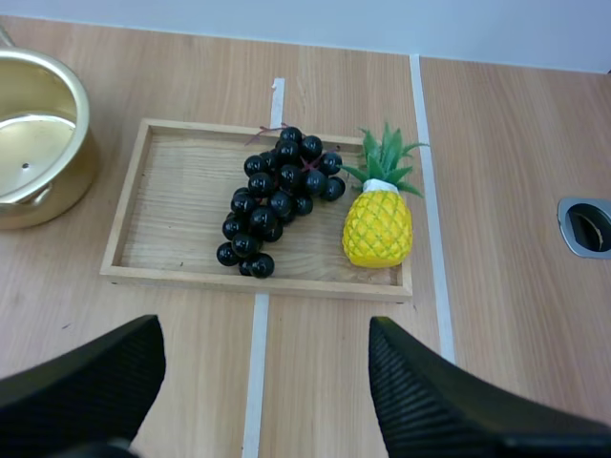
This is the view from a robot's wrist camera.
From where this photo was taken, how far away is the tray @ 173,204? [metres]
0.344 metres

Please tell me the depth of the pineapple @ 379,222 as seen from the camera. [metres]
0.291 metres

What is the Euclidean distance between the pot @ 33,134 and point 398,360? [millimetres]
422 millimetres

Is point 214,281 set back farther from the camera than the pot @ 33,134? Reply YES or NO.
NO

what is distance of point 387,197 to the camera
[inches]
12.0 inches

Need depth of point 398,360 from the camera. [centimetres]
8.8 centimetres

